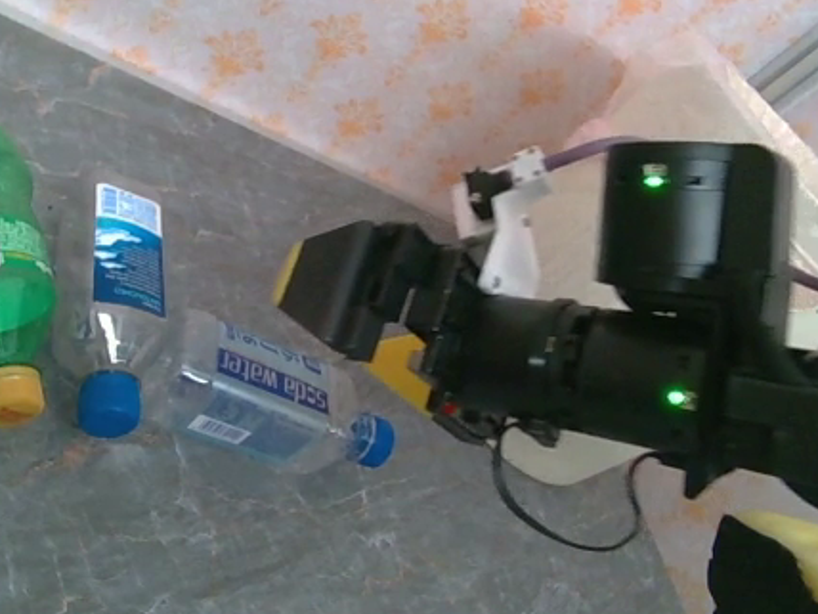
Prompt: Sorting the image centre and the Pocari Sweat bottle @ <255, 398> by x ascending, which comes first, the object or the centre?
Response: the object

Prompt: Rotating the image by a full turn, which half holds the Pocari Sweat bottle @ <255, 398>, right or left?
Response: left

